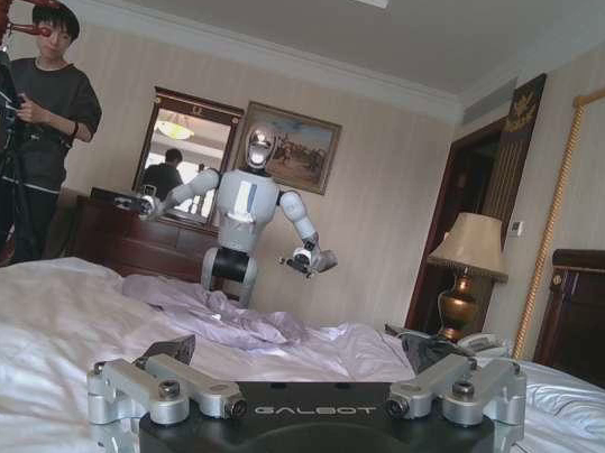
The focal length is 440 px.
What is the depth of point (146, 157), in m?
3.592
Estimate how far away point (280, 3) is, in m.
3.010
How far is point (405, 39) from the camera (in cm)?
307.4
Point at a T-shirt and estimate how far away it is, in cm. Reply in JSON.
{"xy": [63, 91], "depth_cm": 212.8}
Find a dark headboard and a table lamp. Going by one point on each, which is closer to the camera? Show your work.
Dark headboard: at (592, 330), depth ≈ 171.7 cm
Table lamp: at (469, 250), depth ≈ 234.0 cm
Compare the depths: 171.7 < 234.0
Closer to the camera: dark headboard
